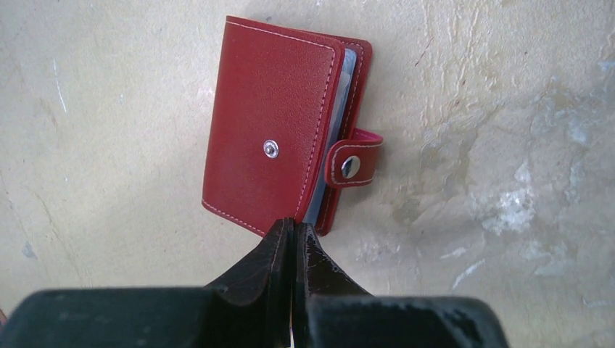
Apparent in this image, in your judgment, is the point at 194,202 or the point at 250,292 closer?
the point at 250,292

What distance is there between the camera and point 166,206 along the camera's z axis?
0.21 m

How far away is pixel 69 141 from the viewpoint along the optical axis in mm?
231

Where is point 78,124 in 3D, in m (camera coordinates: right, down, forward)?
(-0.169, -0.037, 0.224)

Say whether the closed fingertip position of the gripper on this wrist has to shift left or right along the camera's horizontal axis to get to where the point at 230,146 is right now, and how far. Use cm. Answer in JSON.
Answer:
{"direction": "left", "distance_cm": 3.2}

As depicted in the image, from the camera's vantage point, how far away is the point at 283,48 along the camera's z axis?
0.423ft

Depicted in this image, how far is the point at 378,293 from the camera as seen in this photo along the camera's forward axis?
17.7cm

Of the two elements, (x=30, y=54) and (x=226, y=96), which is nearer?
(x=226, y=96)

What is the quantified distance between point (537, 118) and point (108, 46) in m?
0.25

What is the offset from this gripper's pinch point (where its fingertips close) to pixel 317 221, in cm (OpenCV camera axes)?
(1.0, -0.1, 1.2)

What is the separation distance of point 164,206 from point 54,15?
14.9 centimetres

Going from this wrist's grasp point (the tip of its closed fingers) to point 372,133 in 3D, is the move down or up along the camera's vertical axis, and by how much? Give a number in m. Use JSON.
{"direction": "up", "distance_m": 0.044}

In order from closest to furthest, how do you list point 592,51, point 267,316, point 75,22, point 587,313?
1. point 267,316
2. point 592,51
3. point 587,313
4. point 75,22

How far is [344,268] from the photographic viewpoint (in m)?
0.18

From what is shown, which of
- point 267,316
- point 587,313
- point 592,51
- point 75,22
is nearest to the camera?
point 267,316

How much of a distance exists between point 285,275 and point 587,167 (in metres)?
0.14

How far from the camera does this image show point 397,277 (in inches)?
6.74

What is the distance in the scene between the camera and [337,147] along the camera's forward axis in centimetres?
12.1

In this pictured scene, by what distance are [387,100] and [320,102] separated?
43mm

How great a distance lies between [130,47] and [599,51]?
0.790ft

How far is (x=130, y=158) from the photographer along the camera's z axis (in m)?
0.21

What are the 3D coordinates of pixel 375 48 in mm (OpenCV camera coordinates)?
(31, -61, 149)

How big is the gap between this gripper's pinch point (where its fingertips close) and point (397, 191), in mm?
56

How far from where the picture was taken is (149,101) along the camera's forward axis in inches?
7.86

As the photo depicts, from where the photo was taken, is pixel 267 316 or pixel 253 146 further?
pixel 253 146

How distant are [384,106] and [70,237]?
27.0cm

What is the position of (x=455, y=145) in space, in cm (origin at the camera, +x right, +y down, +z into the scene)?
(6.8, -1.4, 14.7)
